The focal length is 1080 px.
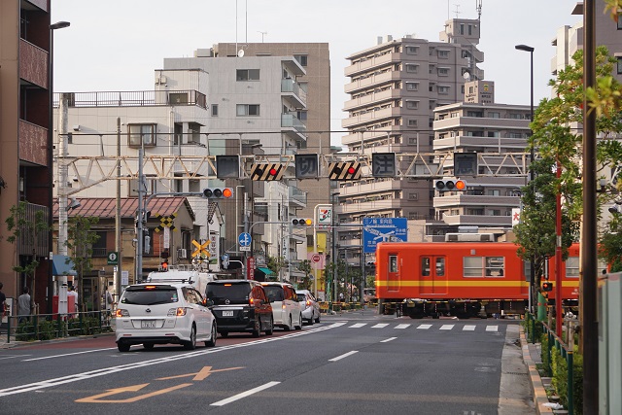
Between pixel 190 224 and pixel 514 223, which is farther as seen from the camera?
pixel 190 224

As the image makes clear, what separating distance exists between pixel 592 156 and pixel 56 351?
18.0 m

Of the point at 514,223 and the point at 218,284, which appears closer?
the point at 218,284

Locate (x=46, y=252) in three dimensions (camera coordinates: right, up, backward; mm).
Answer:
(-10612, -1791, -43312)

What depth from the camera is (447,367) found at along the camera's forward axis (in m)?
21.5

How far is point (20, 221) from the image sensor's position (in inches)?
1443

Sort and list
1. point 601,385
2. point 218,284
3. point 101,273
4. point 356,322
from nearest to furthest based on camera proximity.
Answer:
point 601,385 → point 218,284 → point 356,322 → point 101,273

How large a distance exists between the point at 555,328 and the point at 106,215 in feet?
157

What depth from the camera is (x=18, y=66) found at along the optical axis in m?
41.6

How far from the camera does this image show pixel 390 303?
57.6 meters

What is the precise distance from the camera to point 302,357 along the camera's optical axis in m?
23.8

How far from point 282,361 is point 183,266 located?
143ft

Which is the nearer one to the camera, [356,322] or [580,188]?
[580,188]

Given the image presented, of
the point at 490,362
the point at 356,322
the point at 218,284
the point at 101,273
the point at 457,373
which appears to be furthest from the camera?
the point at 101,273

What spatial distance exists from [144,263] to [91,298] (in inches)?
399

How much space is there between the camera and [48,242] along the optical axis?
1702 inches

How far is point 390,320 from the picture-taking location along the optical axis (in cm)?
5462

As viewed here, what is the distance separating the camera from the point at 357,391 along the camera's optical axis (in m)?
16.3

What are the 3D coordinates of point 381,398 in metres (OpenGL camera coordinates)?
(0.99, -2.70, -15.25)

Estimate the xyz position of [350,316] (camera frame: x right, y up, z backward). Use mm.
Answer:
(2433, -6728, -66812)

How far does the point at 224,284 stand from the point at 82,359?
33.1ft

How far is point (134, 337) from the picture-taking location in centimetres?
2612

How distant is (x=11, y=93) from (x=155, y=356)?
20.7 m
